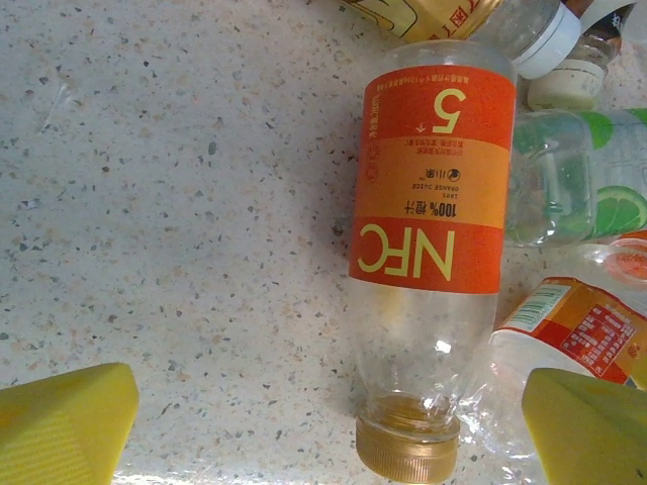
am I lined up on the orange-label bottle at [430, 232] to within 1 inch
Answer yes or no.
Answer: No
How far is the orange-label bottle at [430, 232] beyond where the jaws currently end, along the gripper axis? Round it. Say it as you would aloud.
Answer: Two inches
